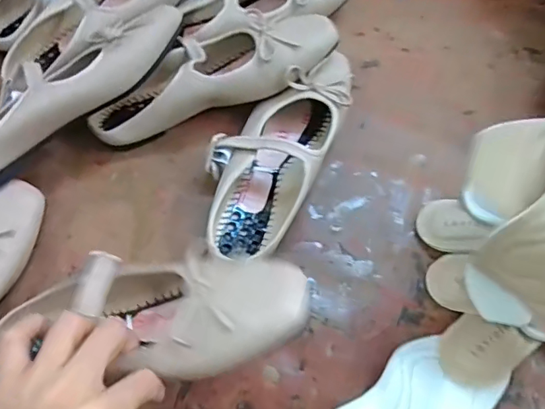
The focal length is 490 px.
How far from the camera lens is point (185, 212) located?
0.46 metres

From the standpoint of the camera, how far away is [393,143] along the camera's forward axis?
50.4cm

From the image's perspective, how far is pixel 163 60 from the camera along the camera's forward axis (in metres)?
0.46

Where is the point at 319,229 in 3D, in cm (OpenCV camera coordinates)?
(4.4, 2.3, 45.4)

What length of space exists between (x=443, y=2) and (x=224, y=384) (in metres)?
0.51

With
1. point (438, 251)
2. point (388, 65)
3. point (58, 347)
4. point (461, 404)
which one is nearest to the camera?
point (58, 347)

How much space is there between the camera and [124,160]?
18.53 inches

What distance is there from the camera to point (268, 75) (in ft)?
1.48

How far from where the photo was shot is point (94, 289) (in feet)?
1.06

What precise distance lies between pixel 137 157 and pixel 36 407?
0.27 meters

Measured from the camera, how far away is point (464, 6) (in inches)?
23.70

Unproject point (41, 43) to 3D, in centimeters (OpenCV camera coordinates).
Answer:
(-23.8, -16.7, 50.5)

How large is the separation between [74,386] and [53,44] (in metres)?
0.39

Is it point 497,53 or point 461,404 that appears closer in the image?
point 461,404

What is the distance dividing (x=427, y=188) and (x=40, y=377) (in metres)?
0.37

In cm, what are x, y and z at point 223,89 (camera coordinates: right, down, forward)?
(-4.5, -10.6, 45.1)

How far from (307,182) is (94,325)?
206 millimetres

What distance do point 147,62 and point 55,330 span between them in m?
0.26

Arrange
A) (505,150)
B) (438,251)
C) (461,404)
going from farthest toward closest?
(438,251) > (461,404) > (505,150)

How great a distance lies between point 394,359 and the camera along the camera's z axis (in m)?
0.39

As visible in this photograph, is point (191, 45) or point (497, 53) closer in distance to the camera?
point (191, 45)

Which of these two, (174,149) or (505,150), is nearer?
(505,150)

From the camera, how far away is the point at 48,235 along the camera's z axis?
1.425 ft
